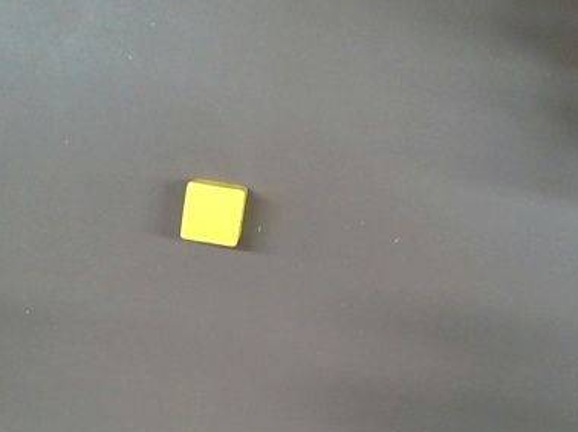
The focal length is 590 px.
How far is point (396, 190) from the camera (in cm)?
54.7
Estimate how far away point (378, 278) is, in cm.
56.7
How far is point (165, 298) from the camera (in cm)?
57.3
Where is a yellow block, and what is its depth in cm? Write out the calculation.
Location: (214, 205)
Edges: (208, 243), (218, 182)
Span in pixels = √((218 - 208)² + (243 - 182)²) = 62 px
True span ≈ 5.3 cm
Distance from the camera = focal length · true span / span in pixels = 590 · 5.3 / 62 = 50.4 cm
